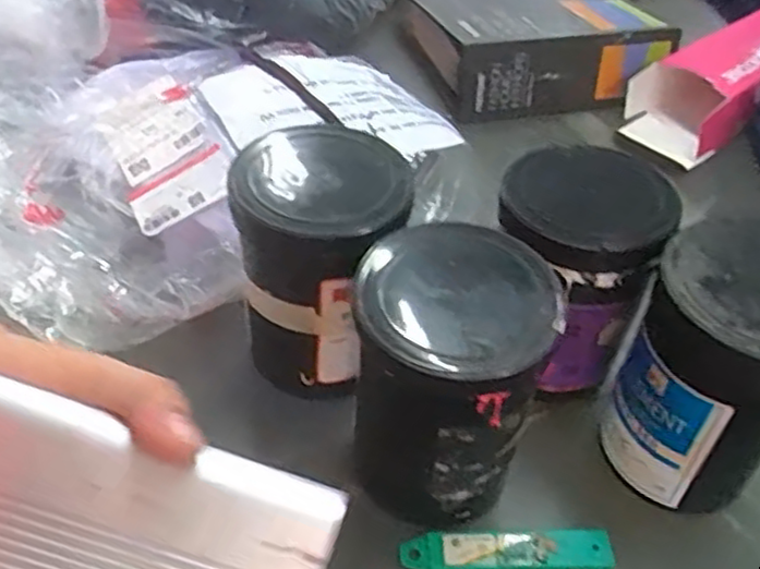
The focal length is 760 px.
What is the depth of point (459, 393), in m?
0.396
